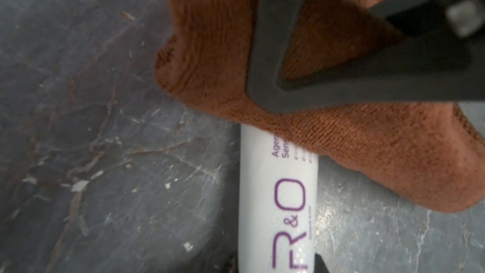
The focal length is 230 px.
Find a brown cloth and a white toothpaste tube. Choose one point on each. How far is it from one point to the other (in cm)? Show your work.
Brown cloth: at (416, 147), depth ~ 8.2 cm
White toothpaste tube: at (277, 202), depth ~ 8.2 cm
Gap across the image ~ 5.4 cm
Depth gap = 8.2 - 8.2 = 0.0 cm
Distance = sqrt(gap across the image**2 + depth gap**2) = sqrt(5.4**2 + 0.0**2) = 5.4 cm
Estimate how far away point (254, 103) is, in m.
0.09
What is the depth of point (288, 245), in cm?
7.7
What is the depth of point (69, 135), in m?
0.09
